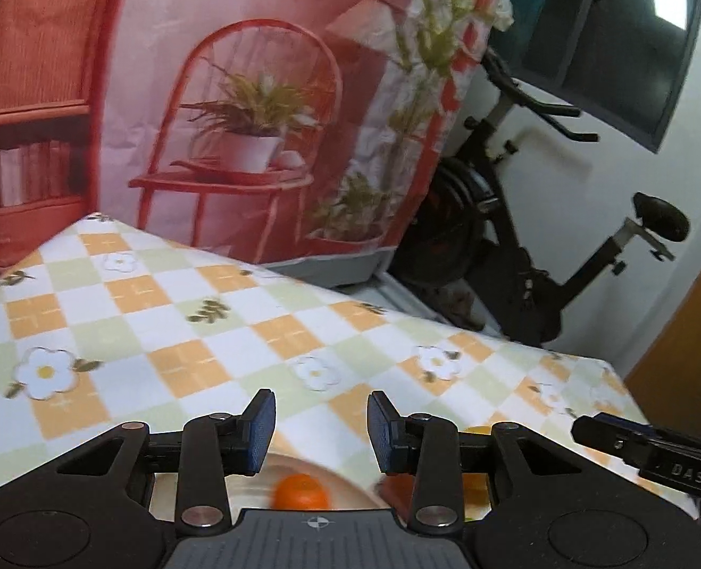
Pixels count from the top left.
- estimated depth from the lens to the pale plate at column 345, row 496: 24 centimeters
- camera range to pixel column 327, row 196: 105 centimeters
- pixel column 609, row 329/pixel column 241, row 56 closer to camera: pixel column 241, row 56
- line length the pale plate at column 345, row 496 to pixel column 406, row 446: 17 centimeters
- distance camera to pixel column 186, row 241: 82 centimeters
